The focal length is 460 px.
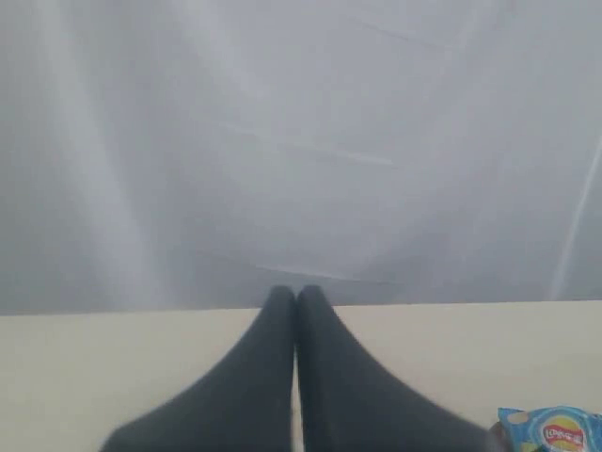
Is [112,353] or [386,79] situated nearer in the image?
[112,353]

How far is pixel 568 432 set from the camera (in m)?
0.461

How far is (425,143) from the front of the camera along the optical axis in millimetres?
880

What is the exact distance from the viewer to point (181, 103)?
753 mm

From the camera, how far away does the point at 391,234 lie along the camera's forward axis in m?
0.946

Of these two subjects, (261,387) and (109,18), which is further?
(109,18)

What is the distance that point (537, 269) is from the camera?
106.2 cm

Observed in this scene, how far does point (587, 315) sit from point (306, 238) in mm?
530

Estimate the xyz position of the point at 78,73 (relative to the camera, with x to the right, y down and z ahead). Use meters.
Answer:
(-0.331, -0.197, 0.701)

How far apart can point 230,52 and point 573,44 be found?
62.6cm

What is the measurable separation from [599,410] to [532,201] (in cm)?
47.1

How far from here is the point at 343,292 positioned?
0.982m

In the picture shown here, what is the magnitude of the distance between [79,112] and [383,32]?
1.663ft

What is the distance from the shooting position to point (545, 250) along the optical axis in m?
1.044

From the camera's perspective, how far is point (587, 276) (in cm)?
110.2

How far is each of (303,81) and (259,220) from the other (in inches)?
10.50

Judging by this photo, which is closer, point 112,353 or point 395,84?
point 112,353

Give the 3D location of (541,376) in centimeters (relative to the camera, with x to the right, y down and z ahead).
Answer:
(34.2, 24.1, 66.2)

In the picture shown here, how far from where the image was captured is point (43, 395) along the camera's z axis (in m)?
0.500

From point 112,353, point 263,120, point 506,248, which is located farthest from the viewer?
point 506,248

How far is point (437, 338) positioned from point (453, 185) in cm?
34.1

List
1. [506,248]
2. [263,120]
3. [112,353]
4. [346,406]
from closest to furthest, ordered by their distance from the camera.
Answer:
1. [346,406]
2. [112,353]
3. [263,120]
4. [506,248]

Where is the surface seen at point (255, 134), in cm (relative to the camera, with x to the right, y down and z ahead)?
(-7.6, -12.3, 80.2)
